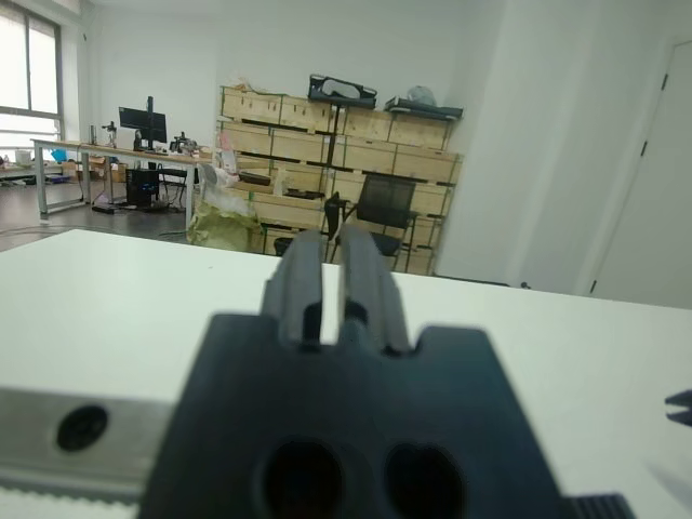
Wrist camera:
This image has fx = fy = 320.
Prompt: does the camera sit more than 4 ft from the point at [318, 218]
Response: Yes

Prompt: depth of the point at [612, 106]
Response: 6.8 ft

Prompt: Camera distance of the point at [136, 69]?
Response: 12.1 ft

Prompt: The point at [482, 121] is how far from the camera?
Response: 7.7 ft

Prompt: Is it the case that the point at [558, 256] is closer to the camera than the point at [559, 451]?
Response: No

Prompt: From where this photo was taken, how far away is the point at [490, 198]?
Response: 8.0 ft

